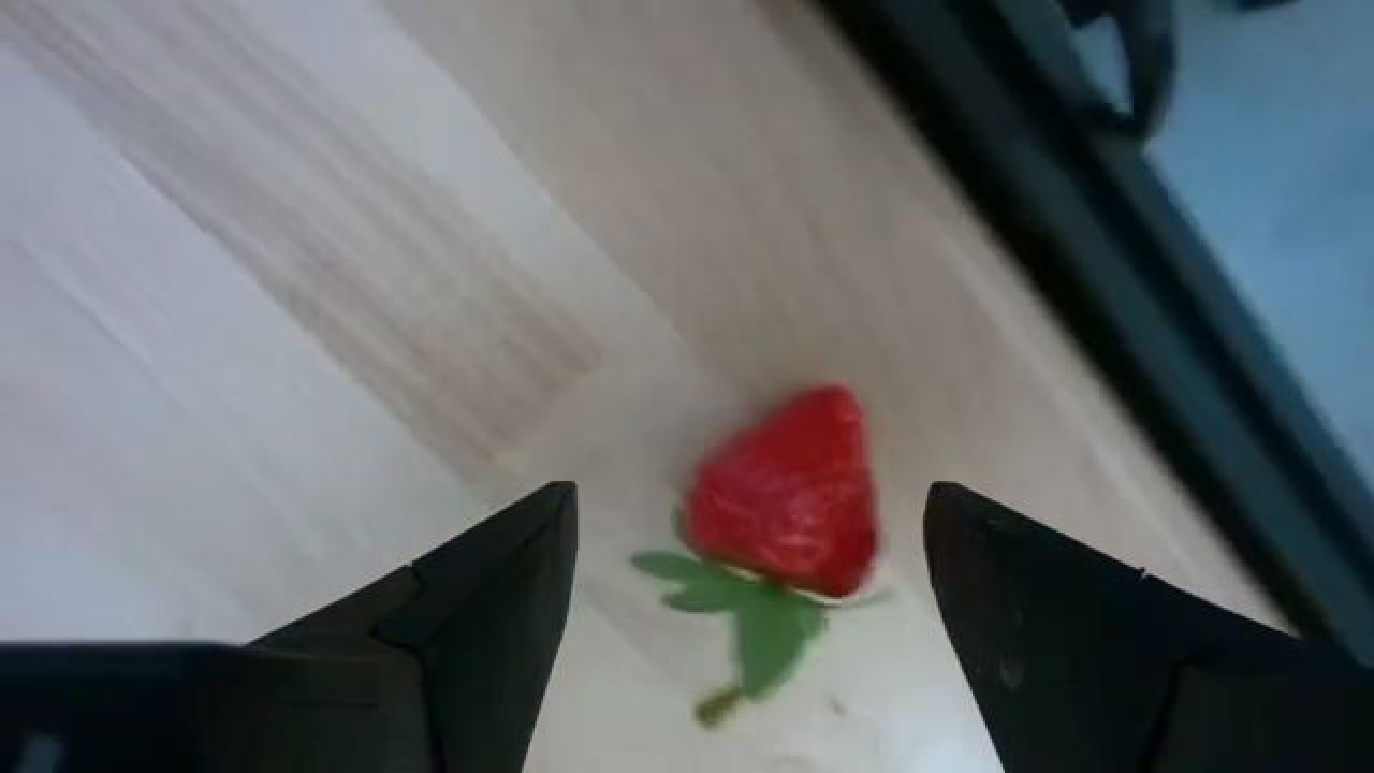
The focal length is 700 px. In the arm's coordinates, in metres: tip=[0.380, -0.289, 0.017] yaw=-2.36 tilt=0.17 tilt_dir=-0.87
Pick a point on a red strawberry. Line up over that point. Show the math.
Red strawberry: at (780, 503)
Spot straight below the gripper: (757, 515)
Offset right in the image ≈ 0.003 m
Offset up in the image ≈ 0.003 m
Image right, in the arm's axes = (cos(yaw), sin(yaw)) = (cos(-2.36), sin(-2.36)) = (-0.710, -0.704)
Image up, in the arm's axes = (-sin(yaw), cos(yaw)) = (0.704, -0.710)
Move = offset right × image right + offset up × image up = 0.003 × (-0.710, -0.704) + 0.003 × (0.704, -0.710) = (0.000, -0.004) m
Target = tip + move = (0.380, -0.289) + (0.000, -0.004) = (0.380, -0.293) m
Distance to move = √(0.000² + (-0.004)²) = 0.004 m
Lined up to begin with (within 0.02 m)? 0.004 < 0.02, so yes
